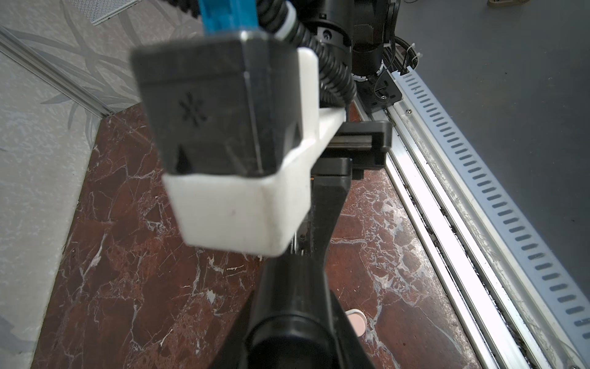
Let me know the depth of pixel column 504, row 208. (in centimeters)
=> 28 cm.
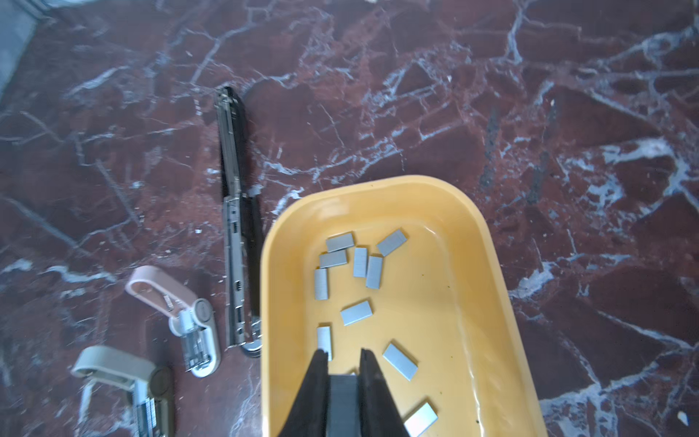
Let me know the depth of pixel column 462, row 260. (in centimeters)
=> 20 cm.
